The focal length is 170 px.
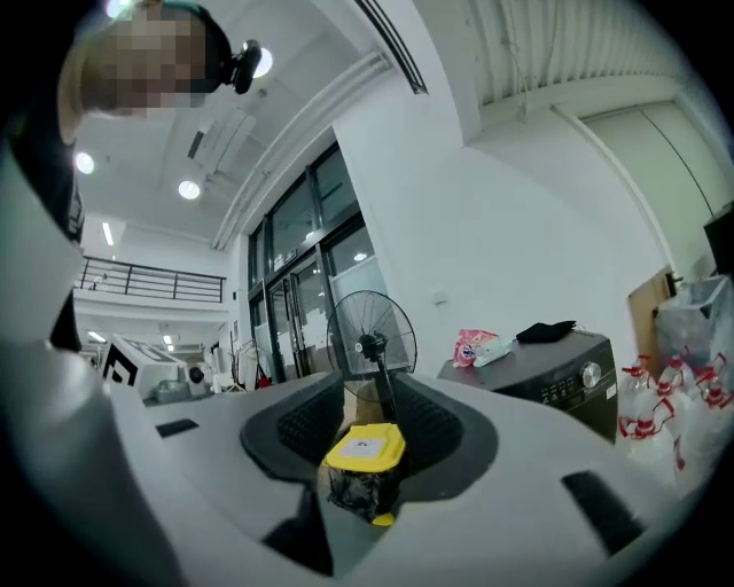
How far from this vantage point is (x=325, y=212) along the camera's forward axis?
8.964 feet

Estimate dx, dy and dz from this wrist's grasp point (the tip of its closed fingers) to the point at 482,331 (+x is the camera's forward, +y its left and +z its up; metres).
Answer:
(0.594, -0.531, -0.142)

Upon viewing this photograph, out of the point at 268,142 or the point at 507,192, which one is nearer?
the point at 507,192

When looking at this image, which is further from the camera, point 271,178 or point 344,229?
point 271,178

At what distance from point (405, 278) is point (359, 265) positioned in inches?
33.75

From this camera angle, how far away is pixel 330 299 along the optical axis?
2.260 metres

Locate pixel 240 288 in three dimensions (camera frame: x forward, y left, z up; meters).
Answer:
(3.530, 3.022, 0.031)

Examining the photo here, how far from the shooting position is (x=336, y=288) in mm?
2294

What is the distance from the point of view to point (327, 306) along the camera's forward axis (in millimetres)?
2247

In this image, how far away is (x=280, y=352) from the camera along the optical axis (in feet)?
9.025

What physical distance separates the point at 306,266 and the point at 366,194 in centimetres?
146.7

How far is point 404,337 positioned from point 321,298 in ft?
4.720

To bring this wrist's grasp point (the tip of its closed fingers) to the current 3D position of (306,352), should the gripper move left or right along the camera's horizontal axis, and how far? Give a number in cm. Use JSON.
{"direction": "left", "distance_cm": 91.2}

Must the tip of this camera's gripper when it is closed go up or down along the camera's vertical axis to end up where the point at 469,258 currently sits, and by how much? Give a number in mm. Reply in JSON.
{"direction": "up", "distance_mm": 279}

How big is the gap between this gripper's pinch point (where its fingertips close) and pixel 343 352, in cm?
201.7

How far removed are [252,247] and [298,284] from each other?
257.2cm

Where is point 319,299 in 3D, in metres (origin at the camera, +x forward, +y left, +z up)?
(2.400, 0.698, -0.144)

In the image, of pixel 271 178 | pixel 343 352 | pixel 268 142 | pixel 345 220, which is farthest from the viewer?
pixel 271 178

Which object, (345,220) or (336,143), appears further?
(336,143)

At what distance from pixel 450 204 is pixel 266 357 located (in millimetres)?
3560

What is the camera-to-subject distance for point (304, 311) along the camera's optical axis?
2.557 meters

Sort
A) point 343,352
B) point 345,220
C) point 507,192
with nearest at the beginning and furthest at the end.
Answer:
1. point 507,192
2. point 343,352
3. point 345,220

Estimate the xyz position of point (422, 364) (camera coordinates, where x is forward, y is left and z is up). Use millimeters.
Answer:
(1241, -417, -575)

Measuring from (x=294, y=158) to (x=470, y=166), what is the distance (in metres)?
3.446

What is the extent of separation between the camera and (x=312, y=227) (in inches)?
106.64

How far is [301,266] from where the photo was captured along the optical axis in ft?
8.751

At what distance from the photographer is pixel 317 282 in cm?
247.0
